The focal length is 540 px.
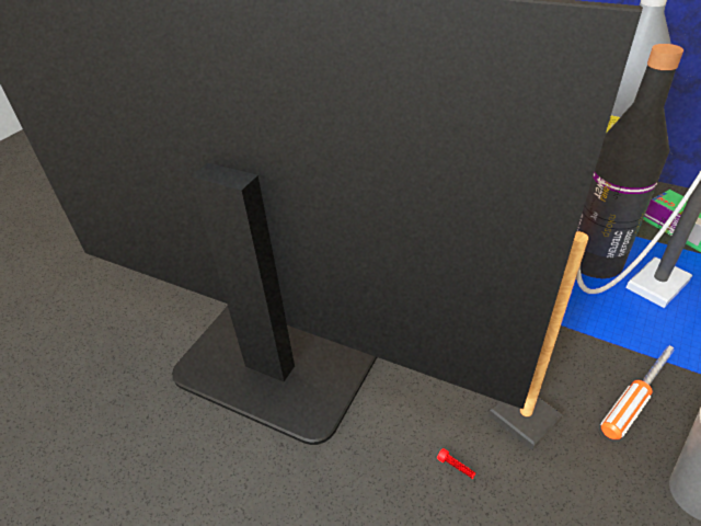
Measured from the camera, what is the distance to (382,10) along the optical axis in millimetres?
326

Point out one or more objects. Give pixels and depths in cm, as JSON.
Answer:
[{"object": "monitor", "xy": [328, 176], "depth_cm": 43.1}, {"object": "bottle", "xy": [628, 170], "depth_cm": 62.9}, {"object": "bolt", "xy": [455, 462], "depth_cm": 54.5}, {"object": "screwdriver", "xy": [632, 401], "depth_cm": 57.2}]

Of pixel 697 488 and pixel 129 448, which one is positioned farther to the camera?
pixel 129 448

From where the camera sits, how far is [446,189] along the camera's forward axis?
38.7 centimetres

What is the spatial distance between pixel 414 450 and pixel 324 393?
0.118 m

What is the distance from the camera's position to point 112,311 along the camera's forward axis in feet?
2.434

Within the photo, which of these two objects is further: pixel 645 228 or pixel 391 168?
pixel 645 228

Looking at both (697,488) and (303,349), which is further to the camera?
(303,349)

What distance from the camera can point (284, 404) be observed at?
60.5 centimetres

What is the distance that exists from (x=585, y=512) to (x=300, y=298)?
1.129 feet

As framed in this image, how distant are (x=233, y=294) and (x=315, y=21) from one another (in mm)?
297

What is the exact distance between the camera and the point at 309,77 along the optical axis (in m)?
0.380

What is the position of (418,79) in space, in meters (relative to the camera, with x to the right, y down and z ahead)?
(0.044, -0.118, 0.343)

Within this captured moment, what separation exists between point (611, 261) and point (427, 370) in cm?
34.9

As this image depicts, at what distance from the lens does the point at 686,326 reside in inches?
26.47

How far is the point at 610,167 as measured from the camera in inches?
25.26

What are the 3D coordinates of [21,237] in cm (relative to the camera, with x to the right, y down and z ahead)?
(-54.1, -4.2, 88.0)

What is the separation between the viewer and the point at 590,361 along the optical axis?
641 mm
